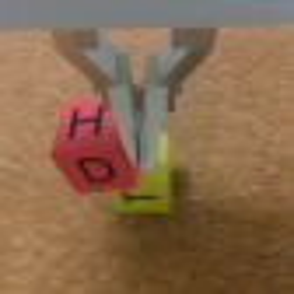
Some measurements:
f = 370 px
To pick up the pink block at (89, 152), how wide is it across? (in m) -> 0.030m
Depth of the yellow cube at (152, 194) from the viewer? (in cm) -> 21.0cm
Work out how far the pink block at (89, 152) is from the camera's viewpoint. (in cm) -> 17.0cm
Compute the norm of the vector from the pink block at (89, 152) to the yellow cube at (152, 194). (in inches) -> 2.2in
